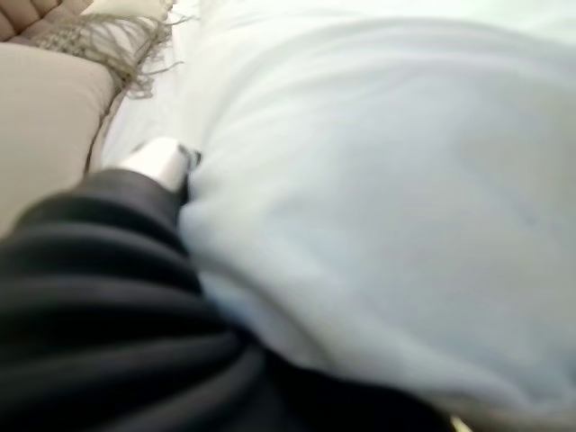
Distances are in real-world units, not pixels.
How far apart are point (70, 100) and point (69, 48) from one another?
0.898 ft

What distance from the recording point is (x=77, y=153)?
1.843 ft

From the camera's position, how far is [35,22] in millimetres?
970

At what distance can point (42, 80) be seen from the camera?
641mm

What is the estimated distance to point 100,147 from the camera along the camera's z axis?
616 millimetres

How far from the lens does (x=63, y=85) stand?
0.66m

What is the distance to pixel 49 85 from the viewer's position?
2.087 ft

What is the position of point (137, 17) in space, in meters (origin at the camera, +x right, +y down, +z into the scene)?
(-0.439, -0.710, 0.942)

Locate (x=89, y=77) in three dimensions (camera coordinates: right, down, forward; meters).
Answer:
(-0.458, -0.376, 0.714)

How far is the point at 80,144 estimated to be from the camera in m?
0.58

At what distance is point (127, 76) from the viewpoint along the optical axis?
794 mm

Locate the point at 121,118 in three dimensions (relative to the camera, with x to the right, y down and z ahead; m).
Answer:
(-0.356, -0.257, 0.684)

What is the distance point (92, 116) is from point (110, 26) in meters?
0.40

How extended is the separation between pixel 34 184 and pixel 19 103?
9.39 inches

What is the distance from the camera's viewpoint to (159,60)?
835mm
